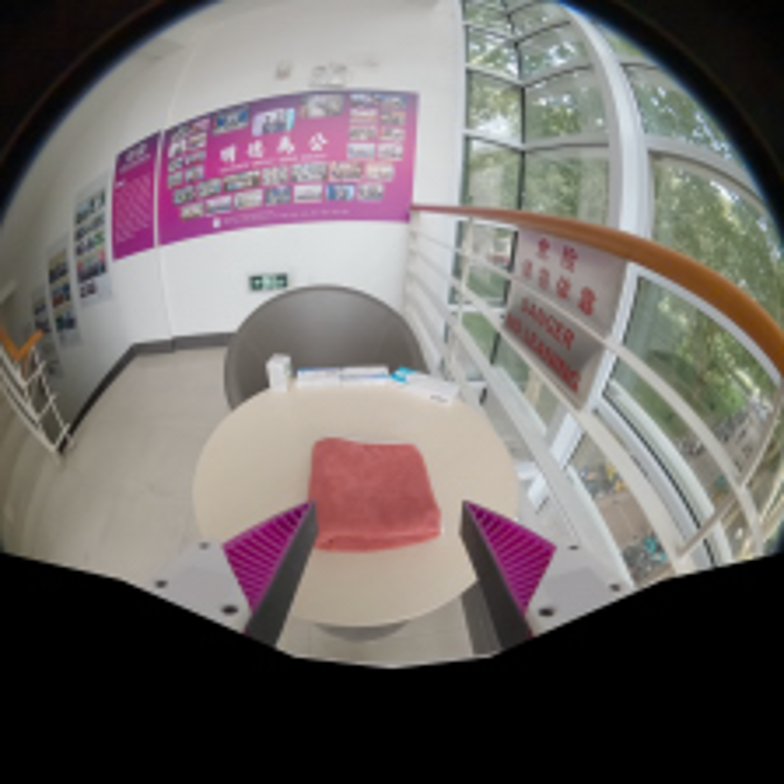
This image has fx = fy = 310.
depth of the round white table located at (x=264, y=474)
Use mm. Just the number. 485
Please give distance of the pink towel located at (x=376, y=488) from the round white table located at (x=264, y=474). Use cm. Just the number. 20.5
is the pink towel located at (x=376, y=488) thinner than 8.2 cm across no
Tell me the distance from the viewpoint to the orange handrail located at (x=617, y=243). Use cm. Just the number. 33.9
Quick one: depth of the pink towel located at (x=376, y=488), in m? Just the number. 0.431
